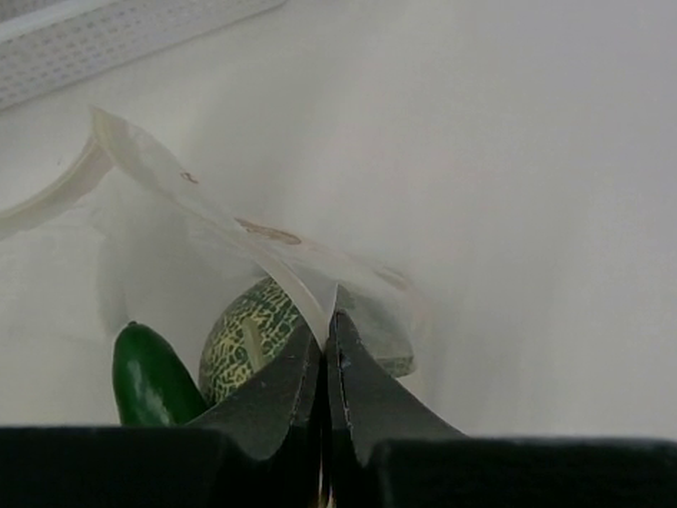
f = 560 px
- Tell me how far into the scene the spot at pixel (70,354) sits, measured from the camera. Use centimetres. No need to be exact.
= 37
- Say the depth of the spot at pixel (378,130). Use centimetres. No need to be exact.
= 43
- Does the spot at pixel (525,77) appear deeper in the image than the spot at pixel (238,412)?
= Yes
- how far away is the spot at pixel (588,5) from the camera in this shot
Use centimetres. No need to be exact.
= 47
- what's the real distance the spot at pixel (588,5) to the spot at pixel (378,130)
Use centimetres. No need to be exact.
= 22
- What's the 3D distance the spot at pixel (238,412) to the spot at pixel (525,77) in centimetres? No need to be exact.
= 43
